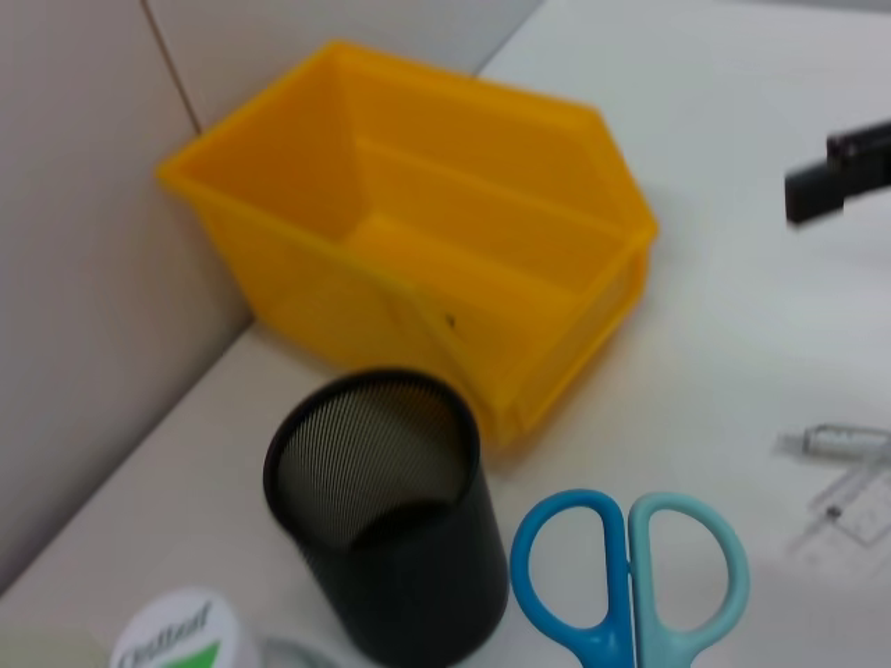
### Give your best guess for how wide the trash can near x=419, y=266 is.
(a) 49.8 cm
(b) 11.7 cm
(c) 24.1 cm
c

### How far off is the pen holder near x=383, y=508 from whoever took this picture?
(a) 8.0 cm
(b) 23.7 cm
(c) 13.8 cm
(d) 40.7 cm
d

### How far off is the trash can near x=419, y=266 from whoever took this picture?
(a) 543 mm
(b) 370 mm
a

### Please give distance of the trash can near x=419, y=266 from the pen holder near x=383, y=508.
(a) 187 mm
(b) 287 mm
a

